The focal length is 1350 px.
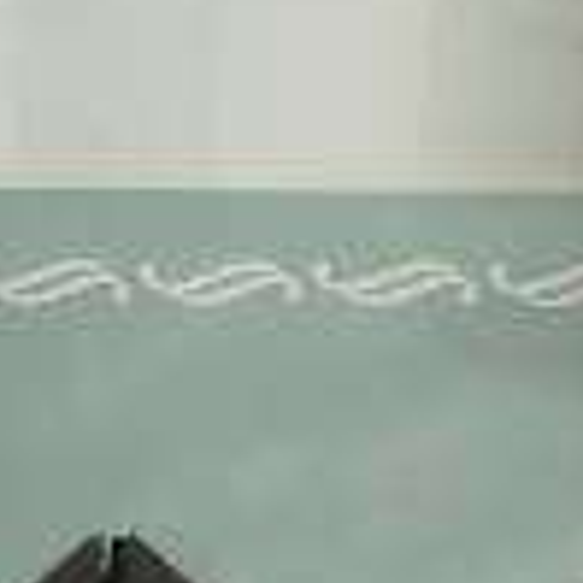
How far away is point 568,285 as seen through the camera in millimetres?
299

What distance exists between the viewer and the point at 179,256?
284 mm

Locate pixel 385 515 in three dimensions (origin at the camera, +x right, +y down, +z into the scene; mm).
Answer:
(21, 50, 307)

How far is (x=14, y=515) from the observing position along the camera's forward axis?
11.62 inches

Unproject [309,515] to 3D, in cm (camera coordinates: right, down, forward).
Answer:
(0.4, 5.0, 30.5)

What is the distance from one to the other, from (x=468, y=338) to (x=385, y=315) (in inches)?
0.74

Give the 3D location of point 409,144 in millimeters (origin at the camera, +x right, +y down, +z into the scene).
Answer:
(24, -30, 286)

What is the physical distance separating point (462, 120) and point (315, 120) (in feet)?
0.100

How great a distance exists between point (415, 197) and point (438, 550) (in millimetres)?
82

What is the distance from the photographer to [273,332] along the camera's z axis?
0.959 ft

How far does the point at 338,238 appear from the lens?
288 mm

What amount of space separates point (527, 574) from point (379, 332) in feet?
0.224

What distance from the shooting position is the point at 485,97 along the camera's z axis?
0.286 meters

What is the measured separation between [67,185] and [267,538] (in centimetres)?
9.2

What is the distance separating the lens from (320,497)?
0.998 feet

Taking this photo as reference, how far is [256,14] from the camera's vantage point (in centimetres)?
27.4

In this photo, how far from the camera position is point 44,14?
0.267 meters
